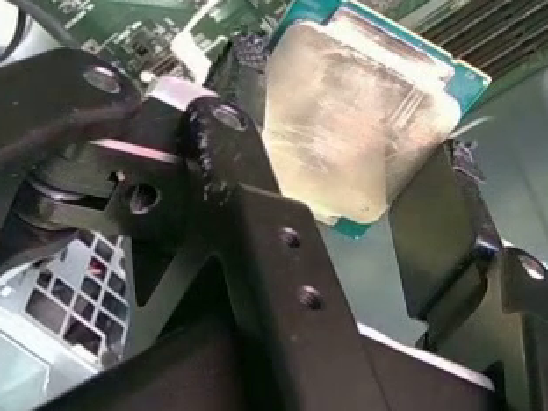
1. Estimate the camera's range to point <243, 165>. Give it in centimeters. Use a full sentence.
The distance from the camera to point <243, 165> is 10.2cm.
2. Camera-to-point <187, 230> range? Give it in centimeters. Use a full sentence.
The image puts point <187, 230> at a depth of 10.0cm.
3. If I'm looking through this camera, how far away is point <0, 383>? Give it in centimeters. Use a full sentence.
Point <0, 383> lies at roughly 31.9cm from the camera.
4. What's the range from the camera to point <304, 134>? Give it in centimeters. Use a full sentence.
The camera's distance to point <304, 134> comes out to 14.8cm.
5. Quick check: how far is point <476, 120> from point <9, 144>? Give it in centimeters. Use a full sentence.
Going straight from point <476, 120> to point <9, 144> covers 26.0cm.
